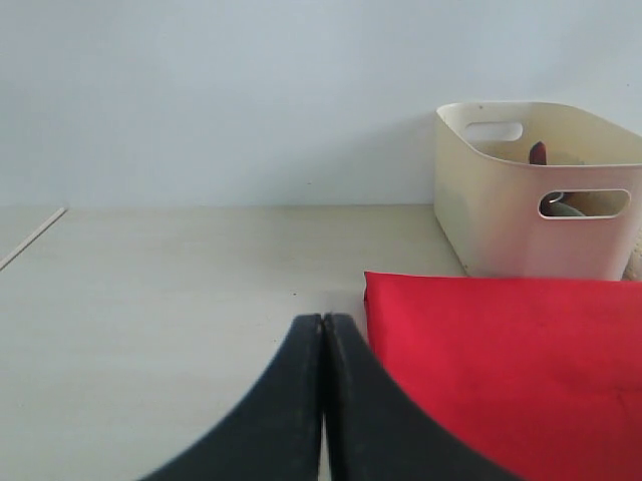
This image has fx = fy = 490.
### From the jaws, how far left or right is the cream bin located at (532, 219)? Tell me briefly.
Should be 8 in right.

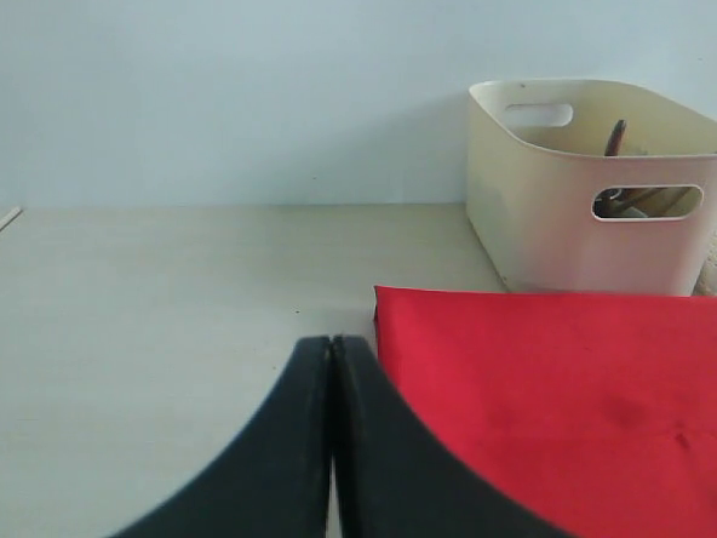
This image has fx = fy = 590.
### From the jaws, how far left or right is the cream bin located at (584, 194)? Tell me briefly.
Should be 7 in right.

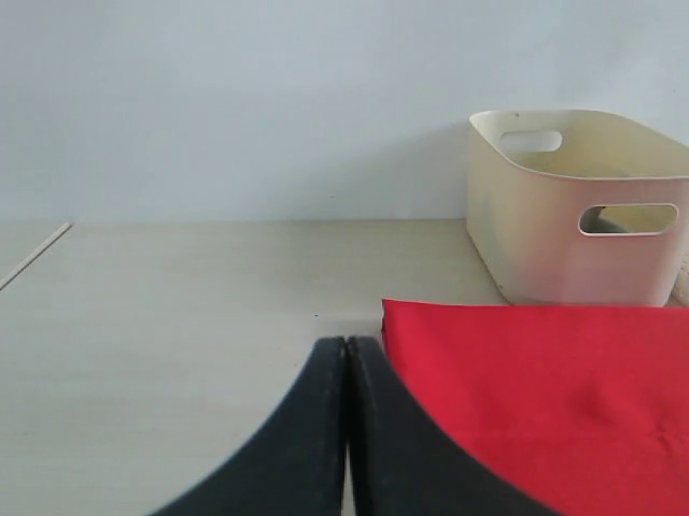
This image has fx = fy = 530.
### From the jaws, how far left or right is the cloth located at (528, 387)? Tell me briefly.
Should be 5 in right.

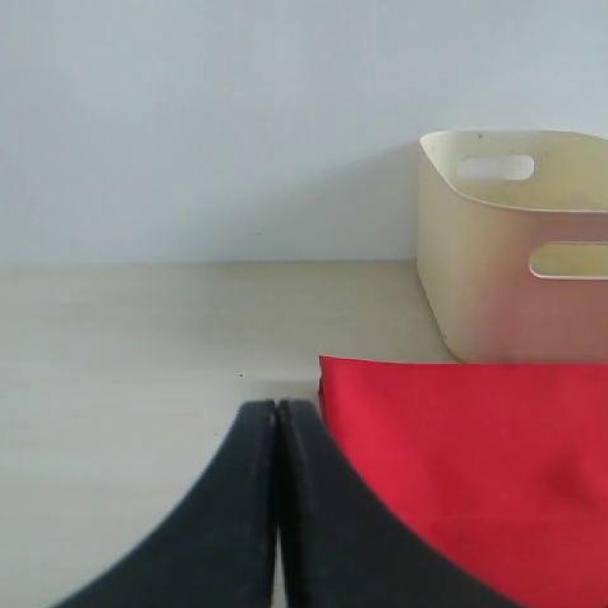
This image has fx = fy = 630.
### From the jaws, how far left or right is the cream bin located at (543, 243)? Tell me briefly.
Should be 8 in right.

